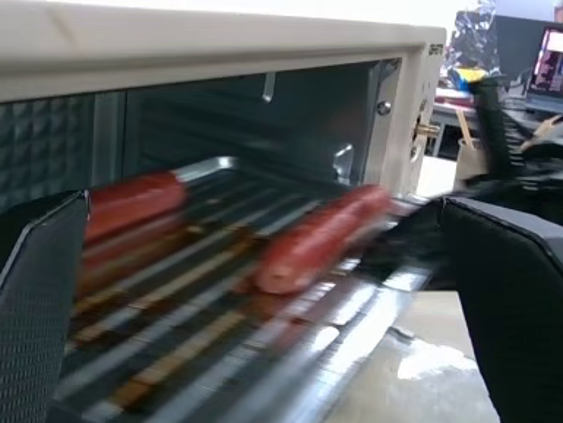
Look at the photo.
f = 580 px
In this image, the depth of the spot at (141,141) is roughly 422 millimetres.
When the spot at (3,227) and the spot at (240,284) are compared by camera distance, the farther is the spot at (240,284).
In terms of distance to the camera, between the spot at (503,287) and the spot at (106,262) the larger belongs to the spot at (106,262).
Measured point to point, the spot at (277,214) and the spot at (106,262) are 111 millimetres apart.
